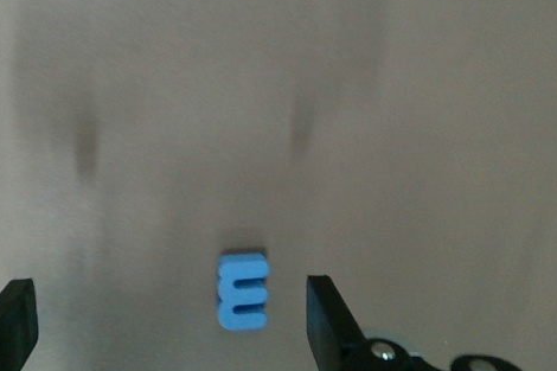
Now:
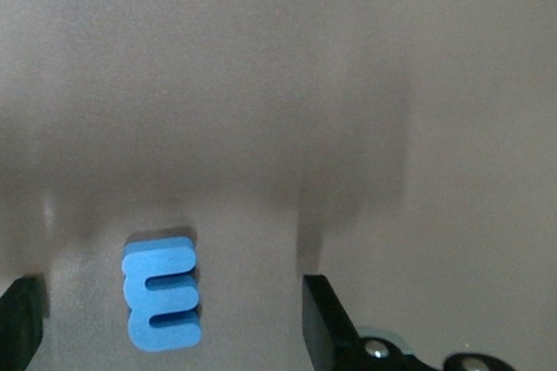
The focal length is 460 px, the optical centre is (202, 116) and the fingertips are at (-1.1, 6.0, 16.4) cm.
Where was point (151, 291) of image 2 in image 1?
[236, 289]
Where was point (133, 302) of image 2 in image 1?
[223, 295]
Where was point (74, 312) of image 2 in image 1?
[177, 297]
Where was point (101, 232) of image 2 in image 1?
[195, 243]
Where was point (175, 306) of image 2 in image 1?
[251, 300]
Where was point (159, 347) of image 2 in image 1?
[237, 328]
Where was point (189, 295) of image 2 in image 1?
[261, 294]
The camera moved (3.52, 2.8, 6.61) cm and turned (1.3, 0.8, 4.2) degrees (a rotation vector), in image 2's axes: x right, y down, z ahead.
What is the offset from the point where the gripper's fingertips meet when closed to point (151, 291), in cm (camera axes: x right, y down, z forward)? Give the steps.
Match in image 1: (236, 289)
Lens distortion: small
Corrected for the turn = (236, 289) rotated by (-1.3, -0.8, -4.2) degrees = (243, 298)
Parallax in x = 243 - 151 = 92 px
Pixels from centre = 243 - 202 = 41 px
Depth = (focal length · move right - pixels from centre · move ahead) / parallax = (460 · 3.52 - 41 · 6.61) / 92 = (1619.2 - 271.01) / 92 = 1348.19 / 92 = 14.7 cm
Right of the camera = (x - centre x) · depth / focal length = (151 - 202) · 14.7 / 460 = -1.6 cm
Down from the camera = (y - centre y) · depth / focal length = (291 - 116) · 14.7 / 460 = 5.6 cm
Offset = (right, down, depth) - fingertips = (-1.6, 5.6, 14.7) - (-1.1, 6.0, 16.4) = (-0.5, -0.4, -1.7) cm
If I closed now, would that point be between the fingertips? yes
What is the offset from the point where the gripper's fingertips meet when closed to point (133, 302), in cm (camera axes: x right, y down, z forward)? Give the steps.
Match in image 1: (223, 295)
Lens distortion: small
Corrected for the turn = (223, 295) rotated by (-1.3, -0.8, -4.2) degrees = (230, 305)
Parallax in x = 230 - 133 = 97 px
Pixels from centre = 230 - 202 = 28 px
Depth = (focal length · move right - pixels from centre · move ahead) / parallax = (460 · 3.52 - 28 · 6.61) / 97 = (1619.2 - 185.08) / 97 = 1434.12 / 97 = 14.8 cm
Right of the camera = (x - centre x) · depth / focal length = (133 - 202) · 14.8 / 460 = -2.2 cm
Down from the camera = (y - centre y) · depth / focal length = (302 - 116) · 14.8 / 460 = 6.0 cm
Offset = (right, down, depth) - fingertips = (-2.2, 6.0, 14.8) - (-1.1, 6.0, 16.4) = (-1.1, 0.0, -1.6) cm
If I closed now, would that point be between the fingertips? yes
